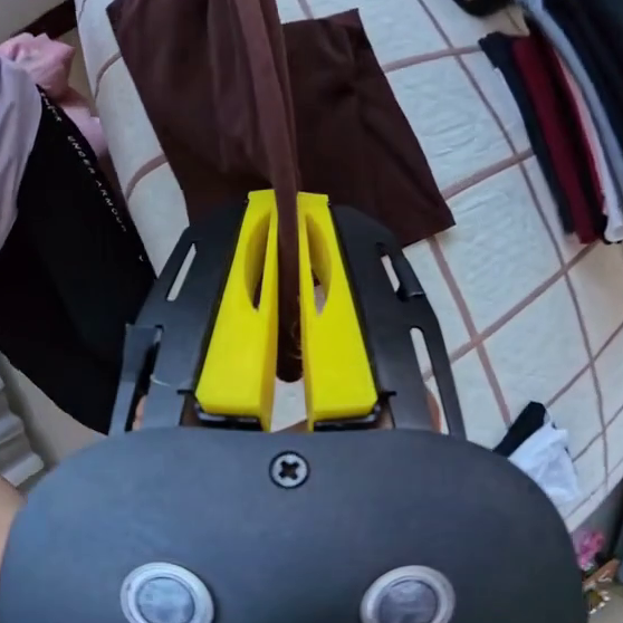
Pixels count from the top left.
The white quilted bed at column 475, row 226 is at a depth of 46.1 centimetres.
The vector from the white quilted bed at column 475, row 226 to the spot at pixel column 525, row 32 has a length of 51.2 centimetres.
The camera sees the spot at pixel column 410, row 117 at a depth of 42.6 centimetres.
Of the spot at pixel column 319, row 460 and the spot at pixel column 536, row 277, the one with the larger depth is the spot at pixel column 536, row 277.
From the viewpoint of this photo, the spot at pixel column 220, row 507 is 5.0 centimetres away.
